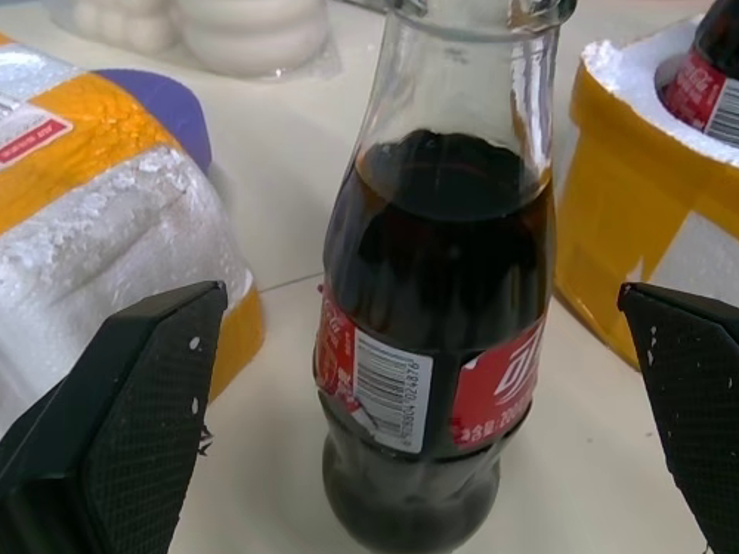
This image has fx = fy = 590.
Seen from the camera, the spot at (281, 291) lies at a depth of 10.7 in.
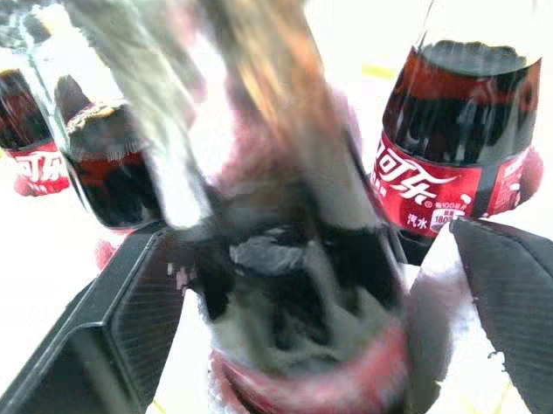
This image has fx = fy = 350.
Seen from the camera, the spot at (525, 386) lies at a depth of 2.7 in.
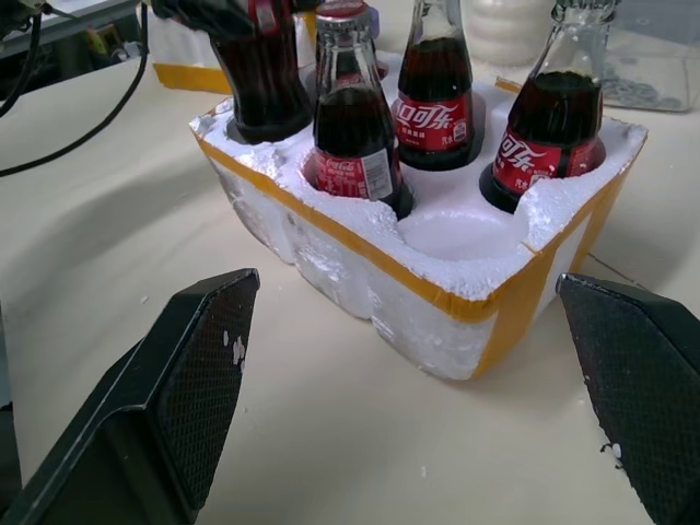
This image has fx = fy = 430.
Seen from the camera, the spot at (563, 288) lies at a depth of 3.9 in.
